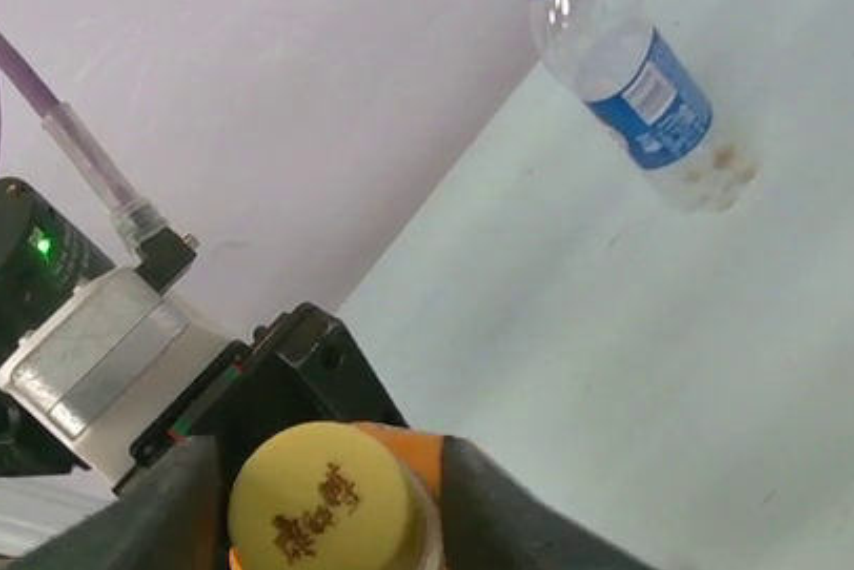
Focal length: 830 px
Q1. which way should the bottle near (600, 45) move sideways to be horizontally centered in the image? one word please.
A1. left

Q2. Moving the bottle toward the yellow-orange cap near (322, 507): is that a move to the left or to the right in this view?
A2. left

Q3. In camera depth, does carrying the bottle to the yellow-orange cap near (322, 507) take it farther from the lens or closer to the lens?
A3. closer

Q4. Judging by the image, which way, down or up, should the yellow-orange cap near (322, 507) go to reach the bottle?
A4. up

